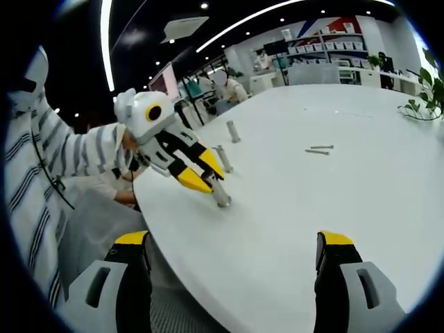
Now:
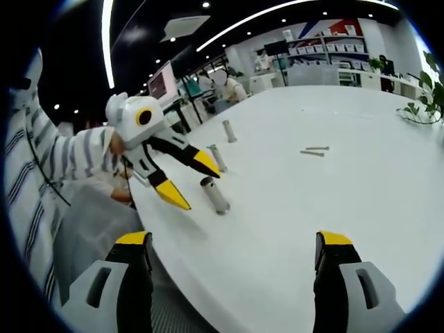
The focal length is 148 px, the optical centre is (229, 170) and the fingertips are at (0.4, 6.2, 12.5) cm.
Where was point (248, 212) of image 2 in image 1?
[252, 211]
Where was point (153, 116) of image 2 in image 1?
[163, 111]
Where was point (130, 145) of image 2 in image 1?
[141, 140]
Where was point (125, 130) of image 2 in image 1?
[136, 126]
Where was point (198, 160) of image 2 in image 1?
[203, 160]
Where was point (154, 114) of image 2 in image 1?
[164, 109]
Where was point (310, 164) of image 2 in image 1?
[313, 163]
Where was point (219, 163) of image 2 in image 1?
[225, 164]
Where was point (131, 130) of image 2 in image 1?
[141, 126]
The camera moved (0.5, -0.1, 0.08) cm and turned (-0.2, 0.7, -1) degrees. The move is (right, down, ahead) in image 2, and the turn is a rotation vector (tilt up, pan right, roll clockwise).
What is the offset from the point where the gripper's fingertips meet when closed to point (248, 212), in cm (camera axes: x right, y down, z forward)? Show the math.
Same point in image 1: (252, 211)
Lens distortion: small
Without the rotation = (252, 211) rotated by (0.2, -0.7, 1) degrees = (249, 211)
Parallax in x = 249 − 248 = 1 px, too small to triangulate
Depth by eye ≈ 21.3 cm
Right of the camera ≈ 2.8 cm
Down from the camera ≈ 6.4 cm
From the fingertips = (right, down, depth) − fingertips = (2.8, 6.4, 21.3) − (0.4, 6.2, 12.5) = (2.4, 0.2, 8.8) cm
Between the fingers? no
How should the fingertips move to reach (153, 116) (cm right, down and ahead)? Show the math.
Same point in image 1: (163, 111)
Lens distortion: too large to triangulate
Depth by eye ≈ 18.4 cm
Right of the camera ≈ -11.0 cm
Down from the camera ≈ -7.8 cm
From the fingertips = (right, down, depth) − fingertips = (-11.0, -7.8, 18.4) − (0.4, 6.2, 12.5) = (-11.4, -14.0, 5.9) cm
Between the fingers? no
